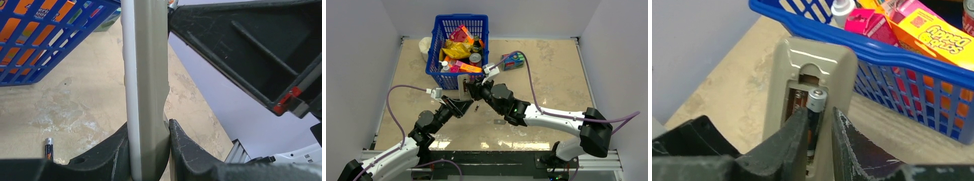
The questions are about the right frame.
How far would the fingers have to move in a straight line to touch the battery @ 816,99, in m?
0.012 m
